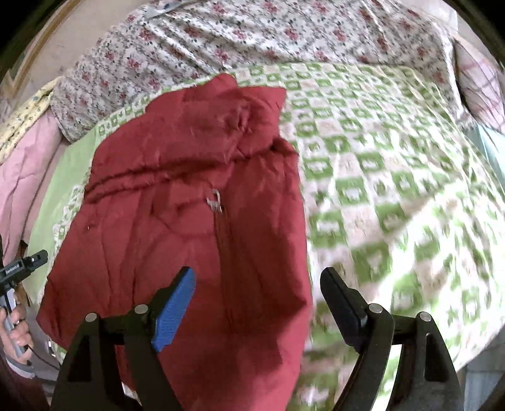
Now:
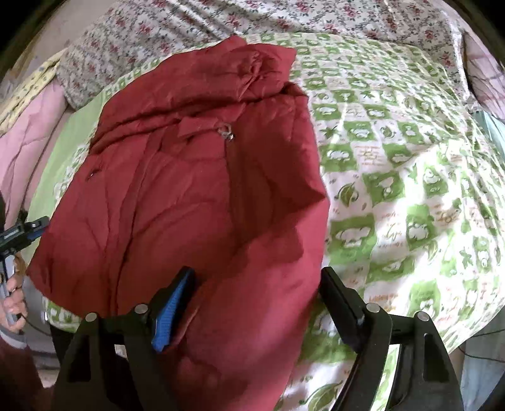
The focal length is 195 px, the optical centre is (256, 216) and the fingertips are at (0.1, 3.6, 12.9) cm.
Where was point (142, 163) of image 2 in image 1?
[136, 225]
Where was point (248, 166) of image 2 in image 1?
[238, 244]
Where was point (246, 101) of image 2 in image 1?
[235, 161]
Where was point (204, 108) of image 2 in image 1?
[193, 169]
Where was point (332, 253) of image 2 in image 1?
[315, 336]
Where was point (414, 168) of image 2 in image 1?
[405, 237]
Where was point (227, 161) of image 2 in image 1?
[217, 238]
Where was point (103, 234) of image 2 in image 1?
[105, 293]
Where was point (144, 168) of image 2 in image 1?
[138, 232]
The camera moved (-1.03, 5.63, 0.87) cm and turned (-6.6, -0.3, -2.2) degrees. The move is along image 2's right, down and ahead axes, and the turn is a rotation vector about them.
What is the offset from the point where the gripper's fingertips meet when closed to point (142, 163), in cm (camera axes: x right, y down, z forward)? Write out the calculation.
In image 1: (136, 225)
Lens distortion: too large to triangulate
Depth by eye ≈ 24.4 cm
Right of the camera ≈ -16.7 cm
Down from the camera ≈ -7.8 cm
Offset = (right, down, depth) - fingertips = (-16.7, -7.8, 24.4) - (0.1, 3.6, 12.9) = (-16.8, -11.4, 11.5) cm
Would the fingertips close on that exact spot? no
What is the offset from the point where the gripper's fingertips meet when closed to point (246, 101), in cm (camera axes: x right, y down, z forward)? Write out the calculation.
In image 1: (235, 161)
Lens distortion: too large to triangulate
Depth by eye ≈ 24.0 cm
Right of the camera ≈ -1.4 cm
Down from the camera ≈ -16.1 cm
Offset = (right, down, depth) - fingertips = (-1.4, -16.1, 24.0) - (0.1, 3.6, 12.9) = (-1.5, -19.7, 11.1) cm
Would the fingertips close on that exact spot? no
